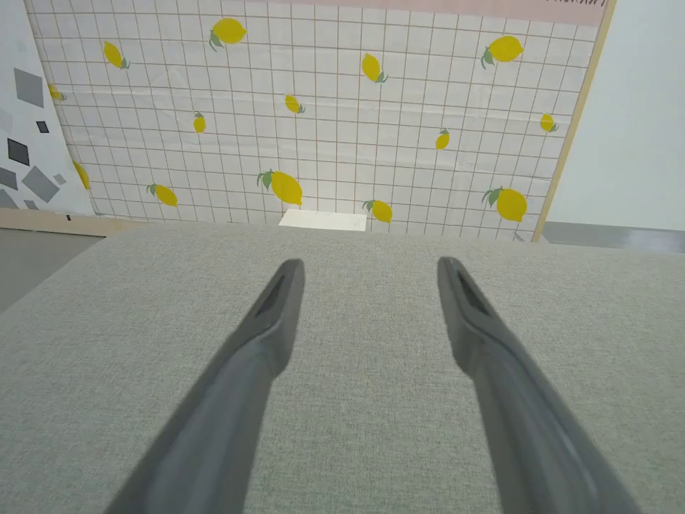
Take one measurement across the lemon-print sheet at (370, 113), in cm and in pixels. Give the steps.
True span: about 124.6 cm
Opposite edges: (63, 98), (569, 124)
Span in the image = sqrt((569 - 63)^2 + (124 - 98)^2) = 507 px
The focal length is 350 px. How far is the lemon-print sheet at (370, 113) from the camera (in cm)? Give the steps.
Distance = focal length * true span / span in the image = 350 * 124.6 / 507 = 86.0 cm
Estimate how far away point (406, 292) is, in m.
0.323
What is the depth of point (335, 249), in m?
0.390
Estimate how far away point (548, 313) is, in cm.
30.3
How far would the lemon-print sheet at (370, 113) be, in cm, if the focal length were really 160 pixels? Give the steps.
Distance = focal length * true span / span in the image = 160 * 124.6 / 507 = 39.3 cm
